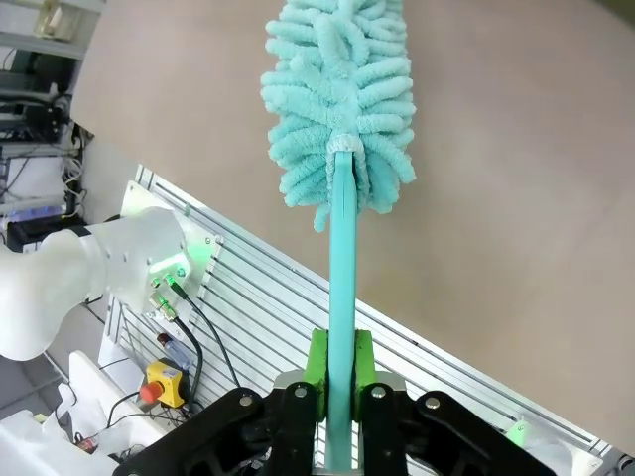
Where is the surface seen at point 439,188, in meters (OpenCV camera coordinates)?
(0.115, -0.054, 0.323)

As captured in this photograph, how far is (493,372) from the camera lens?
0.333m

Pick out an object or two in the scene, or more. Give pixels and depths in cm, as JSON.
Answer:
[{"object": "duster", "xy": [337, 89], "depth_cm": 12.4}]

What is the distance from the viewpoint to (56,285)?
0.363 metres

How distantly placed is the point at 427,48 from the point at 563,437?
23.80 inches

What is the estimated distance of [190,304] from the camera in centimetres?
58.3

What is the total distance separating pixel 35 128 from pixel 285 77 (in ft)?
6.881

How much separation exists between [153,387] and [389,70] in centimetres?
70.1

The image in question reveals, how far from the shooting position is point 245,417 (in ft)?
0.312

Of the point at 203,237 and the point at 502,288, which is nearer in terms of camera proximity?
the point at 502,288

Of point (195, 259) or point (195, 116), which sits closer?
point (195, 116)

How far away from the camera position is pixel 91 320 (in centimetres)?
183.7

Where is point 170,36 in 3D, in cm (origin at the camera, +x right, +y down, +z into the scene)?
(-19.7, -28.2, 39.6)

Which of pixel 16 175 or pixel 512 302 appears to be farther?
pixel 16 175

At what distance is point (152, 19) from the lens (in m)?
0.402

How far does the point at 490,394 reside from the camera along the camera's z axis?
0.473 m

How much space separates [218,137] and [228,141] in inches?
0.62

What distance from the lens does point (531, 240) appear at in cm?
29.9
